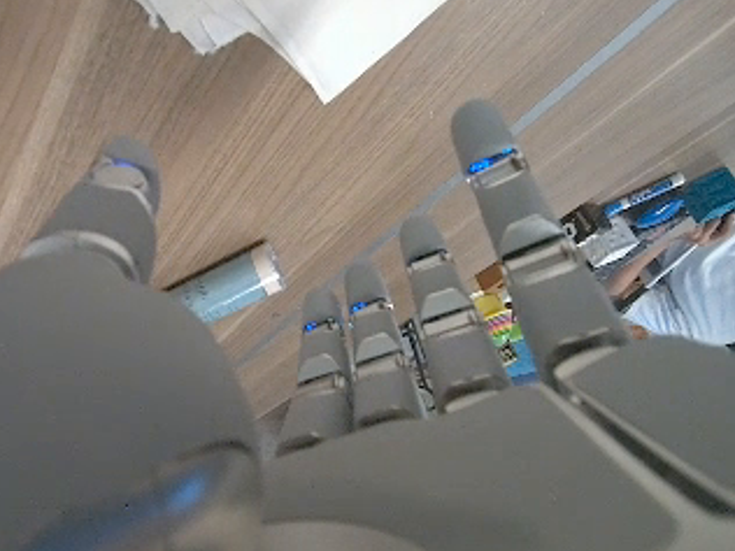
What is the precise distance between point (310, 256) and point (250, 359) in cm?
24.7

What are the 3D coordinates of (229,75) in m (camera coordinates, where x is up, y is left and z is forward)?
(0.100, 0.076, 0.272)

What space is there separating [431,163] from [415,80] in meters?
0.11

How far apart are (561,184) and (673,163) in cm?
32.5

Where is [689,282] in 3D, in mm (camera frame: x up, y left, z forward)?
(-22, -841, 1661)

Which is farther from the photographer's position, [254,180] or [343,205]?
[343,205]

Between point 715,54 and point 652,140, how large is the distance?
0.11 meters

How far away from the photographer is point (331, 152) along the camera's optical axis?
374mm

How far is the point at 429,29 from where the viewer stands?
31.9 cm

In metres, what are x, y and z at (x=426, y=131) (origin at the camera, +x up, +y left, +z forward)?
(0.099, -0.039, 0.411)

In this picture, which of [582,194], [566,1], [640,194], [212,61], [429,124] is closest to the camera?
[212,61]

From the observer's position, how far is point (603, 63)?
44.0cm

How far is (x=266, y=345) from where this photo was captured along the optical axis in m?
0.67

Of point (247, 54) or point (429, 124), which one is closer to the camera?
point (247, 54)

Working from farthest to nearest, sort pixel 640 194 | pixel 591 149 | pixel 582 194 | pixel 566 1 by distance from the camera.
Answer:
pixel 640 194 → pixel 582 194 → pixel 591 149 → pixel 566 1

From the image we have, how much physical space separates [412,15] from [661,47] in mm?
258

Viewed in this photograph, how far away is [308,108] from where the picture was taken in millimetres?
325

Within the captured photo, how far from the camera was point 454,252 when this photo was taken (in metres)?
0.66

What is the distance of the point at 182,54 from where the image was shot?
24.6 cm

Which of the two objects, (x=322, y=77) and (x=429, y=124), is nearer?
(x=322, y=77)

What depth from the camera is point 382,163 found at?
41.9 cm

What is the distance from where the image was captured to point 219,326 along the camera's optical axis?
1.819 feet

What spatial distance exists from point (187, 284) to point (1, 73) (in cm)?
24.0
